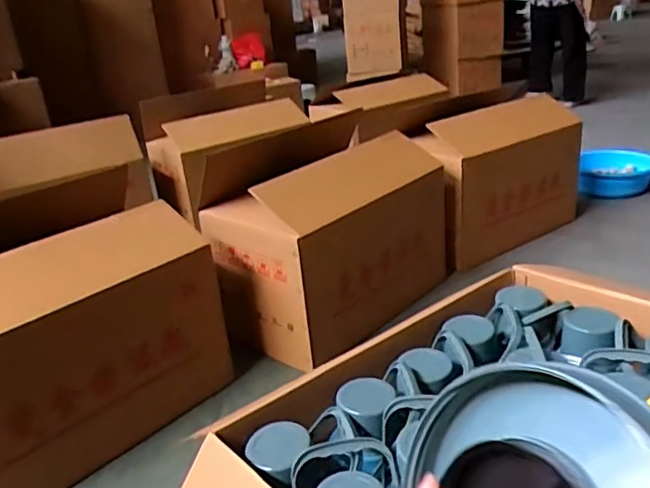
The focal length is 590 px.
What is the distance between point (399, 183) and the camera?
1721 mm

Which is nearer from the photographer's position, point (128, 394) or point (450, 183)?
point (128, 394)

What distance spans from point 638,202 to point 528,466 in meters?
2.449

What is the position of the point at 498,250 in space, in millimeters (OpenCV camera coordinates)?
(609, 21, 2053)

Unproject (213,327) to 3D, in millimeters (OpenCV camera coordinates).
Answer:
(-277, 207, 1455)

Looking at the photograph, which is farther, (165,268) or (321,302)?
(321,302)

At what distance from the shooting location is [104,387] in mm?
1277

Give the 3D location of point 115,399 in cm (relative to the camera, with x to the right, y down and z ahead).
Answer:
(-46.7, 34.5, 130.2)

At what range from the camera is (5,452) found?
110.8cm

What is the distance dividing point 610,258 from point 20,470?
6.062ft

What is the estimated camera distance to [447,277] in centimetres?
193.1

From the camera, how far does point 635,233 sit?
85.46 inches

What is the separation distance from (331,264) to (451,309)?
49.9cm

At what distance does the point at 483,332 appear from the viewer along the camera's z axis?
97.0 centimetres

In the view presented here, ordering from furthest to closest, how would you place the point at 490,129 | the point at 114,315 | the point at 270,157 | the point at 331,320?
1. the point at 490,129
2. the point at 270,157
3. the point at 331,320
4. the point at 114,315

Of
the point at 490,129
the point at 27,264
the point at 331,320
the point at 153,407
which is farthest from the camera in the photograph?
the point at 490,129

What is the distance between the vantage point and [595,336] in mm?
956

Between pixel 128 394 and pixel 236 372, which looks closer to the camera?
pixel 128 394

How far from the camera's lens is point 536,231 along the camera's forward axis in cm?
214.7

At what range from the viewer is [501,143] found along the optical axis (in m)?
1.946

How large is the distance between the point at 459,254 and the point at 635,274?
566 mm

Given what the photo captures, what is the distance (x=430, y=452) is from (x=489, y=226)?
1.801 metres

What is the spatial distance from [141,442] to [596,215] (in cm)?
185.6
